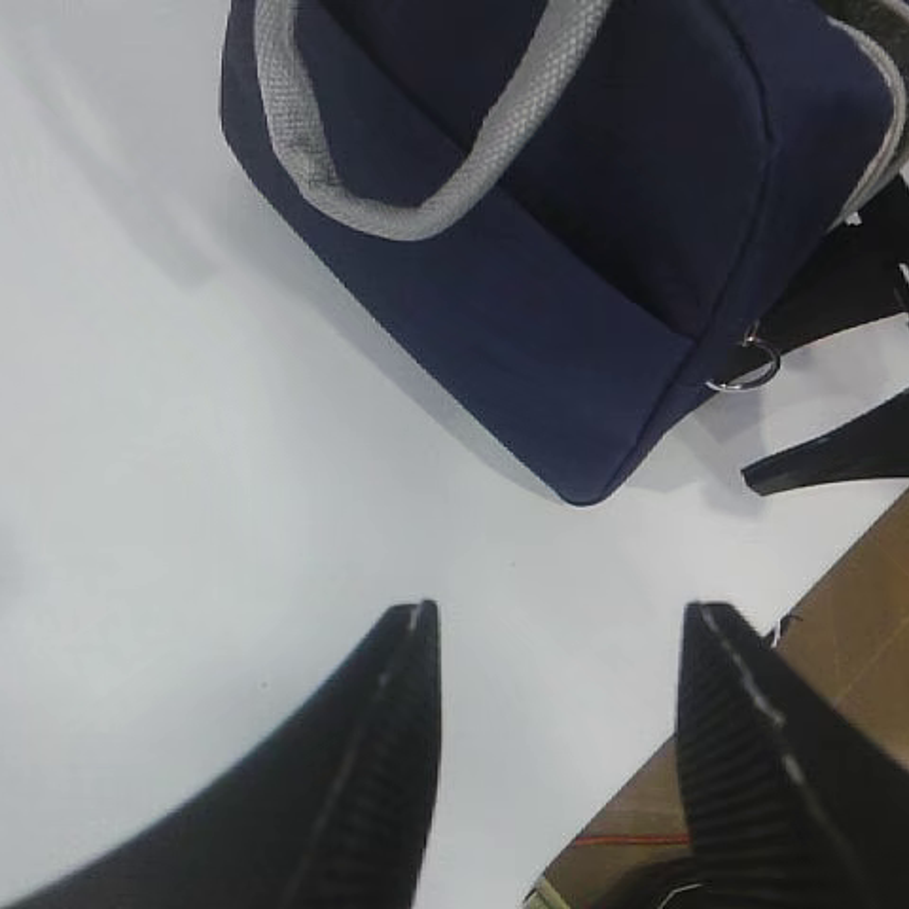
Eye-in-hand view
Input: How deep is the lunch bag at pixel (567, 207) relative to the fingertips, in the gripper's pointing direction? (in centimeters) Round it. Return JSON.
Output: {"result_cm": 17}
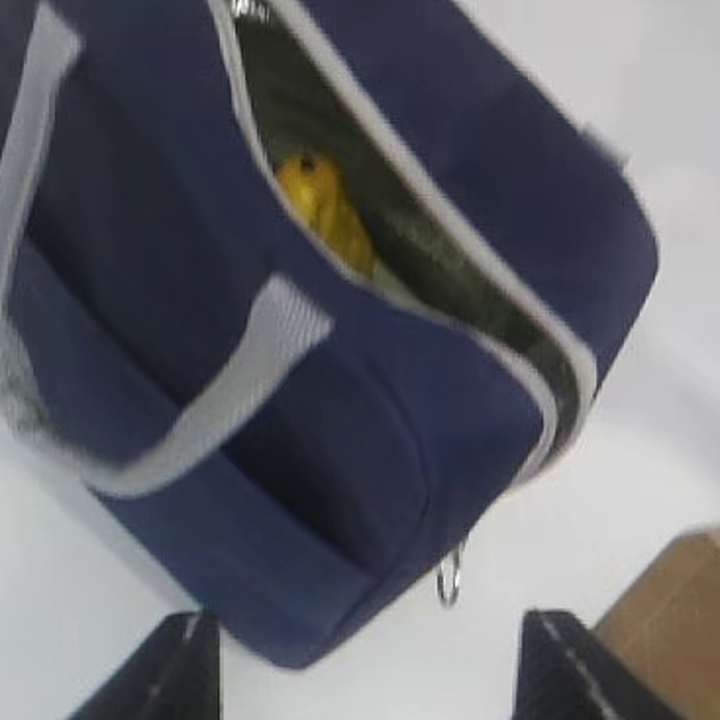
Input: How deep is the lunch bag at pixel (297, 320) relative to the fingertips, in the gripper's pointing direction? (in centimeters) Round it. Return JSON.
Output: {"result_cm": 13}
